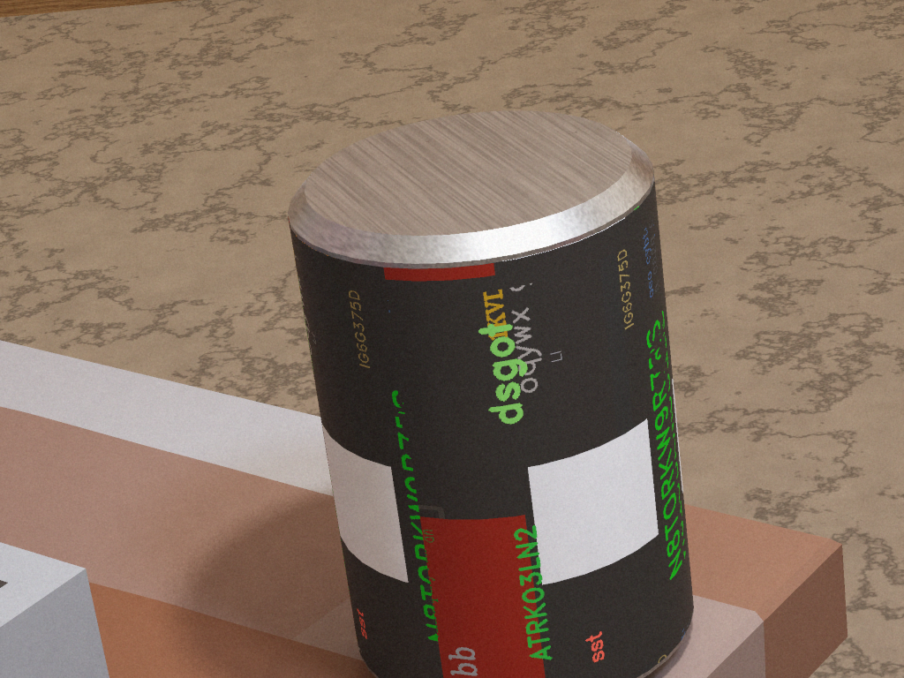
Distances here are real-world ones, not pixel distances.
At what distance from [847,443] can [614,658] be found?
1.81 metres

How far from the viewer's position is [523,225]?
0.45 meters

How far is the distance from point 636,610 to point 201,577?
123 mm

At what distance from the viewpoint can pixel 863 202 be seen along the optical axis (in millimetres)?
2786

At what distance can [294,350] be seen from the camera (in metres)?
2.61

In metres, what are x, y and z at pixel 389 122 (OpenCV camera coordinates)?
(-0.084, -0.294, 3.233)

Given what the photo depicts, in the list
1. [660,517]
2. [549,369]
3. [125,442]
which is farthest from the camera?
[125,442]

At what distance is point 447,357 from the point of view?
455mm

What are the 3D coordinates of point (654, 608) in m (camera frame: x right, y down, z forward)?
(0.042, 0.056, 0.493)

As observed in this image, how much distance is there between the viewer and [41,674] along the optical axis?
417mm

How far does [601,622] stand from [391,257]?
3.58 inches

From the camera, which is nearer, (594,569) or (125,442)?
(594,569)

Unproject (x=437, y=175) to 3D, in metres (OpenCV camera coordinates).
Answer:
(-0.003, -0.033, 0.477)

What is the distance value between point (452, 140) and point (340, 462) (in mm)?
70

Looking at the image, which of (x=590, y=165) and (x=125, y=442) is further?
(x=125, y=442)

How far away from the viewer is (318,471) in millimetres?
605

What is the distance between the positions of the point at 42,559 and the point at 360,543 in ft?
0.28

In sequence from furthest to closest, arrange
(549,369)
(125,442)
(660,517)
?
(125,442), (660,517), (549,369)

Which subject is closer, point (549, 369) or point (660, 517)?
point (549, 369)

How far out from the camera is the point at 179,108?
11.131 feet

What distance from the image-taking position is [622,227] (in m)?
0.46

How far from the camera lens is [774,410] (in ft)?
7.70

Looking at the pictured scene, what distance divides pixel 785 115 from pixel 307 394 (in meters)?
0.89
